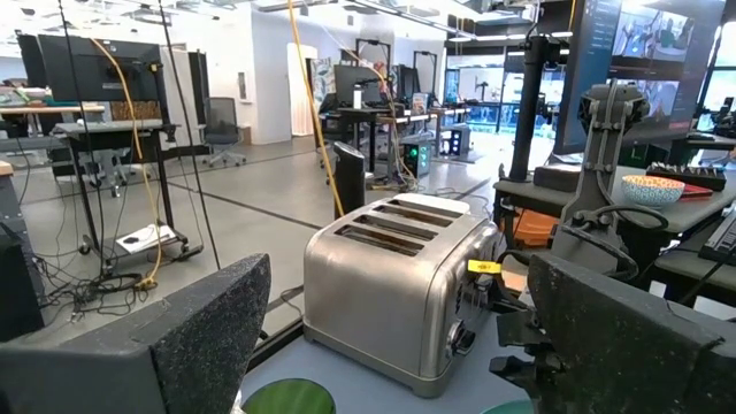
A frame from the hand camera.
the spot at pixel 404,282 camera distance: 1.6 feet.
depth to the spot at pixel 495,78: 15.7 feet.
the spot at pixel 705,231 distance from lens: 3.3 feet.
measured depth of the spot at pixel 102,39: 7.1 feet.
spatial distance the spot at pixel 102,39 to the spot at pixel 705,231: 9.6 feet.
